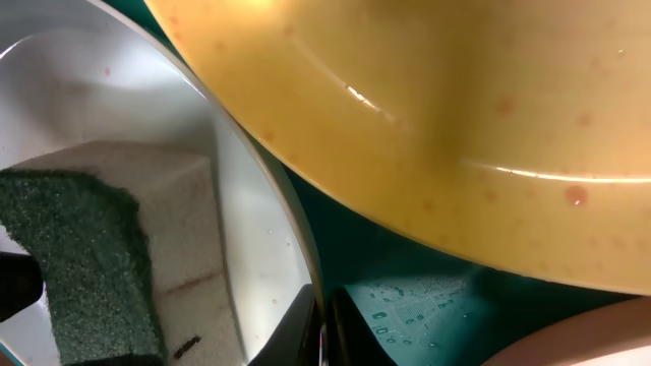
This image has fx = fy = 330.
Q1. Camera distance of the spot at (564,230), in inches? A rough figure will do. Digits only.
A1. 3

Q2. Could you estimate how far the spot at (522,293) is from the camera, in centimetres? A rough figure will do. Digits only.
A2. 9

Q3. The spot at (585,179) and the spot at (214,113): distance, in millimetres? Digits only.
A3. 95

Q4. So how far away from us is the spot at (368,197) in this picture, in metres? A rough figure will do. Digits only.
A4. 0.07

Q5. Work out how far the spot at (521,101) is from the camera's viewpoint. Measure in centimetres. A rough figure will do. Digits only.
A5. 7

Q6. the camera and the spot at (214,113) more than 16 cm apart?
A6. No.

